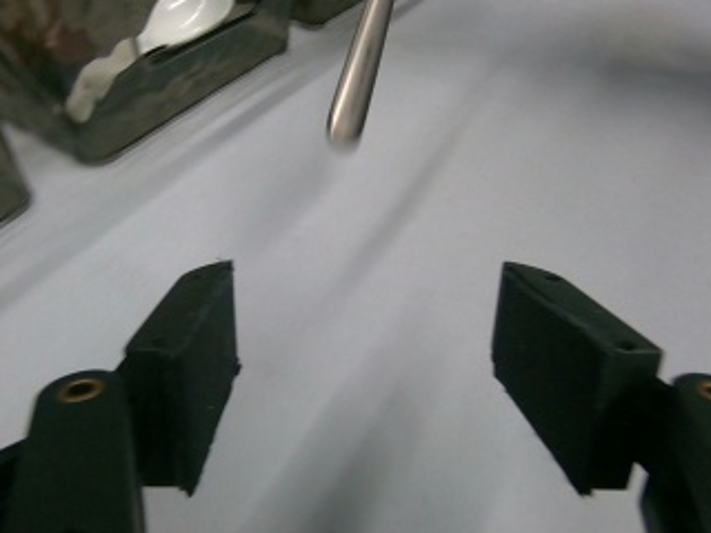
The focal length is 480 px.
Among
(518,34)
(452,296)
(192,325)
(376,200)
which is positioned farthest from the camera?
(518,34)

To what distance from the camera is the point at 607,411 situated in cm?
6.9

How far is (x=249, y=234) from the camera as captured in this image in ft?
0.607

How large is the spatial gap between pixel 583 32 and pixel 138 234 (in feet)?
1.141

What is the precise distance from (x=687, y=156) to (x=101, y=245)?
289mm

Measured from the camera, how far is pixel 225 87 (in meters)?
0.249

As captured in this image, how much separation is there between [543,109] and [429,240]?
0.137m

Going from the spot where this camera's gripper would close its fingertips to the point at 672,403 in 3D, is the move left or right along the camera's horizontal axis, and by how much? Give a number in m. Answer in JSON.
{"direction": "right", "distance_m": 0.039}

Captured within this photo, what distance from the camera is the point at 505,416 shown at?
151 millimetres

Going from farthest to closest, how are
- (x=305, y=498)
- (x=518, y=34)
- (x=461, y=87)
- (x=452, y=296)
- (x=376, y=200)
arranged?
(x=518, y=34) → (x=461, y=87) → (x=376, y=200) → (x=452, y=296) → (x=305, y=498)

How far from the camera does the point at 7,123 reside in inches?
8.16

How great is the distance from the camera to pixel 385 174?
221 millimetres

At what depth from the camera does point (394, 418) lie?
145 millimetres

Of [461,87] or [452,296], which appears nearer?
[452,296]

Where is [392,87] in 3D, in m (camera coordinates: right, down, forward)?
(0.020, -0.101, 0.274)

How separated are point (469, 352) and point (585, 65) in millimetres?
253

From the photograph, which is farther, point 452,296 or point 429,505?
point 452,296

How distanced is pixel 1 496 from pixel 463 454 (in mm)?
115

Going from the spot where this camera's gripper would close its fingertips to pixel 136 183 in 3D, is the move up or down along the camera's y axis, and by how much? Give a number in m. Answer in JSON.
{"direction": "up", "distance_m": 0.042}

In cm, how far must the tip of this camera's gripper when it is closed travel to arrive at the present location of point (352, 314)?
5.4

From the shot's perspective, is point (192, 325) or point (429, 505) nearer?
point (192, 325)

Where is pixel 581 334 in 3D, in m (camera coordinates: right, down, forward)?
(0.032, 0.010, 0.071)

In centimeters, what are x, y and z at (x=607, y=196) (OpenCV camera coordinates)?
(11.7, -3.3, 23.3)

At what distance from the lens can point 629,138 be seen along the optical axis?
0.886 ft

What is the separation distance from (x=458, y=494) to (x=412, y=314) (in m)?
0.060

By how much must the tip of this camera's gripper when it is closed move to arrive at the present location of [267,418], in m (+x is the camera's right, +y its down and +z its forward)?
(-0.028, 0.037, 0.025)

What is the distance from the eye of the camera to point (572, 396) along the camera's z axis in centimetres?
7.4
